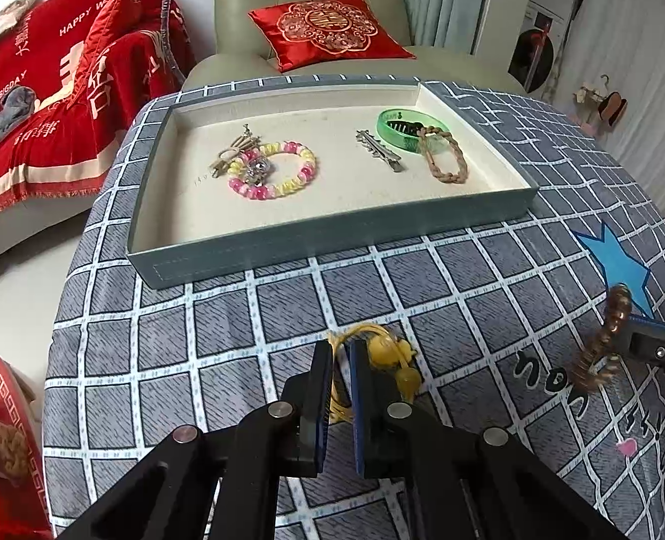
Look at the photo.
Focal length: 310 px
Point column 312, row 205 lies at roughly 21 centimetres from the camera.
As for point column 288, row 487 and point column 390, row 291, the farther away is point column 390, row 291.
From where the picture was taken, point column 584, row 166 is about 31 centimetres away.
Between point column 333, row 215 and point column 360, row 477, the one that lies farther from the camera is point column 333, row 215.
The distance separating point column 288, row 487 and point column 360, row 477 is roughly 3 centimetres.
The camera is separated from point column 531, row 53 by 113 centimetres.
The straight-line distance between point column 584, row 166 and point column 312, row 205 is 40 centimetres.
